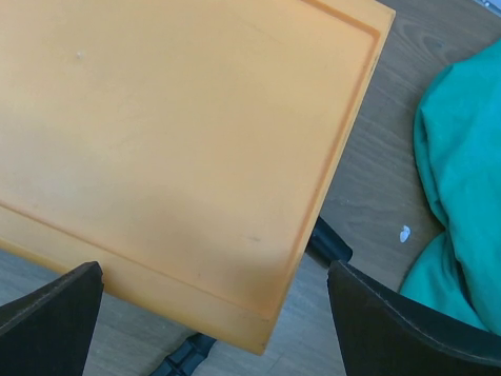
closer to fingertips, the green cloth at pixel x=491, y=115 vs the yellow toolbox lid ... the yellow toolbox lid
